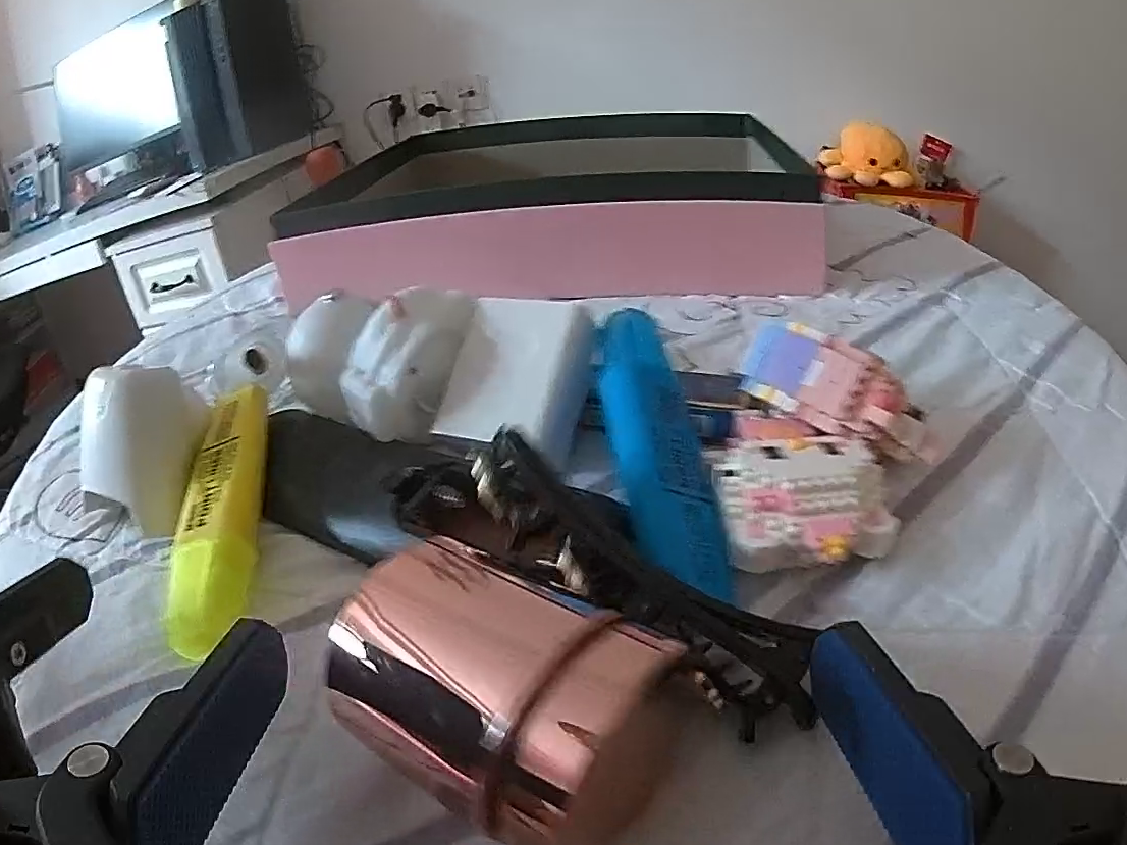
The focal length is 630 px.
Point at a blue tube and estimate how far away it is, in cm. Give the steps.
Location: (664, 454)
Edges: (615, 475), (702, 448)
Size in the image = sqrt((702 - 615)^2 + (475 - 448)^2) = 91 px
Physical size: about 2.4 cm
Depth = focal length * physical size / size in the image = 630 * 2.4 / 91 = 16.6 cm
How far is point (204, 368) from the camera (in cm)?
27.7
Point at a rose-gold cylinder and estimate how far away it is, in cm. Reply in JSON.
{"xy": [496, 699], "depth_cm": 8.7}
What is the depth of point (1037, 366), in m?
0.20
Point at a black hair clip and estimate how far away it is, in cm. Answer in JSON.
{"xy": [639, 577], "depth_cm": 12.2}
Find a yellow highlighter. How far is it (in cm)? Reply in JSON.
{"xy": [216, 505], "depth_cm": 15.9}
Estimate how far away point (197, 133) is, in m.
1.01
